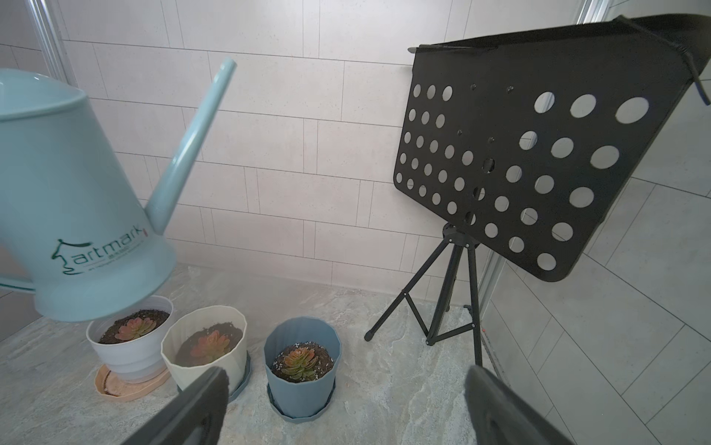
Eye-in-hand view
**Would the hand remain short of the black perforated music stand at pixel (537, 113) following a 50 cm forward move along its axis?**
No

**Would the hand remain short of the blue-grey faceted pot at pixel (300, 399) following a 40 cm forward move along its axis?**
No

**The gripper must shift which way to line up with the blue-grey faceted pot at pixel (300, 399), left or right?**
Left

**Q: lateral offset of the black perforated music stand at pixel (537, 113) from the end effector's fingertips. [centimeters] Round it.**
25 cm right

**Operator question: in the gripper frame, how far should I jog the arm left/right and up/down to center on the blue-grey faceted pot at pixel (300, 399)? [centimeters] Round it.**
8 cm left / 32 cm down

